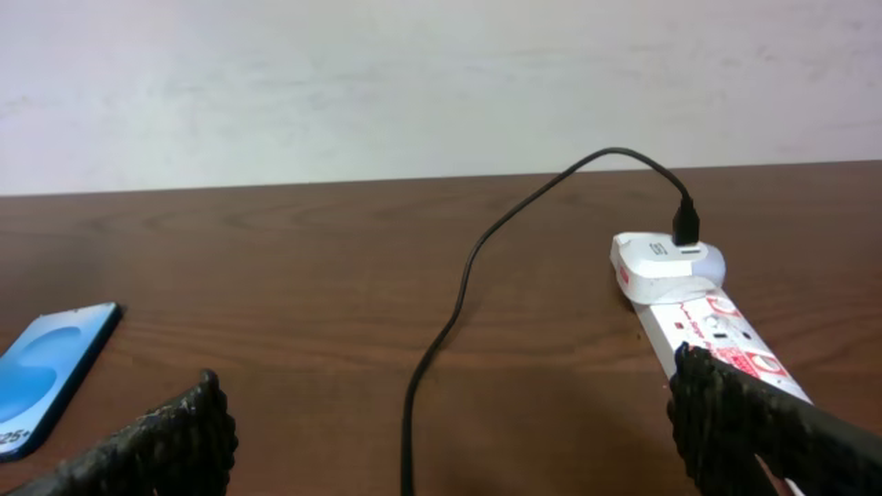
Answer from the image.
For a two-finger grasp, how wide is the plug at pixel [666, 259]? Answer: 0.052 metres
So how far is the plug at pixel [666, 259] from the strip at pixel [717, 331]? Answer: 0.057 metres
Tell me the distance from the viewpoint to the strip at pixel [717, 331]. Answer: 0.297 metres
